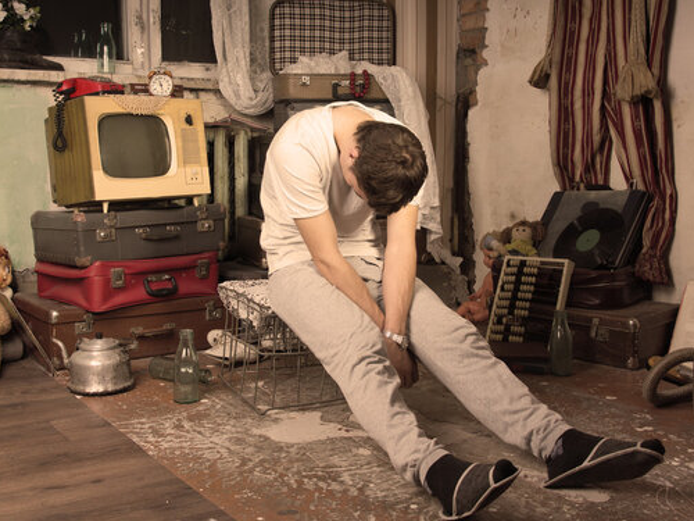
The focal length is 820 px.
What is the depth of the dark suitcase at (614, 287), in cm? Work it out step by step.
Edges: (568, 289), (652, 286)
Actual size ≈ 34.0 cm
Size in pixels = √((652 − 568)² + (289 − 286)²) = 84 px
Depth = focal length × actual size / size in pixels = 820 × 34.0 / 84 = 331.9 cm
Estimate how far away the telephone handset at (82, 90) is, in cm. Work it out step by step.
Edges: (53, 149), (121, 83)
Actual size ≈ 37.5 cm
Size in pixels = √((121 − 53)² + (149 − 83)²) = 95 px
Depth = focal length × actual size / size in pixels = 820 × 37.5 / 95 = 323.7 cm
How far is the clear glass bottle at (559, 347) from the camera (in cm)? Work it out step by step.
Edges: (561, 310), (560, 376)
Actual size ≈ 24.3 cm
Size in pixels = √((561 − 560)² + (376 − 310)²) = 66 px
Depth = focal length × actual size / size in pixels = 820 × 24.3 / 66 = 301.9 cm
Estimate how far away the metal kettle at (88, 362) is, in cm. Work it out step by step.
Edges: (52, 338), (133, 386)
Actual size ≈ 31.8 cm
Size in pixels = √((133 − 52)² + (386 − 338)²) = 94 px
Depth = focal length × actual size / size in pixels = 820 × 31.8 / 94 = 277.4 cm
